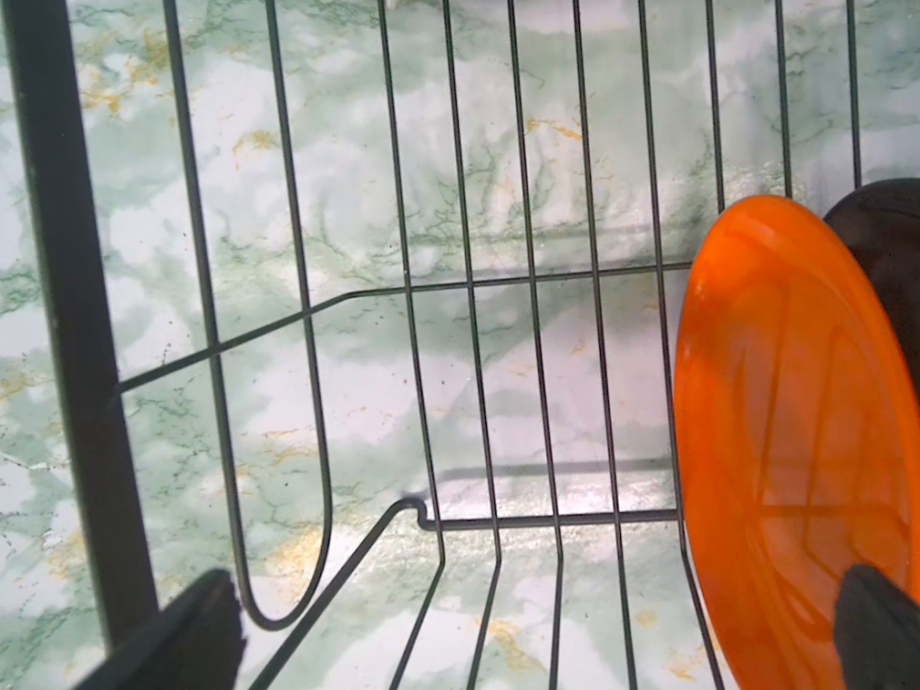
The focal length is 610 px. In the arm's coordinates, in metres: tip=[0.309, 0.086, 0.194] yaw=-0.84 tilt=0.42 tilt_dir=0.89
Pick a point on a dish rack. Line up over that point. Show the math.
Dish rack: at (367, 406)
Where the gripper would land: (552, 356)
Offset right in the image ≈ -0.086 m
Offset up in the image ≈ -0.025 m
Image right, in the arm's axes = (cos(yaw), sin(yaw)) = (cos(-0.84), sin(-0.84)) = (0.667, -0.745)
Image up, in the arm's axes = (-sin(yaw), cos(yaw)) = (0.745, 0.667)
Move = offset right × image right + offset up × image up = -0.086 × (0.667, -0.745) + (-0.025) × (0.745, 0.667) = (-0.076, 0.047) m
Goal = tip + move = (0.309, 0.086) + (-0.076, 0.047) = (0.233, 0.133) m
Distance to move = √((-0.076)² + 0.047²) = 0.089 m
Lined up already (within 0.02 m)? 0.089 ≥ 0.02, so no
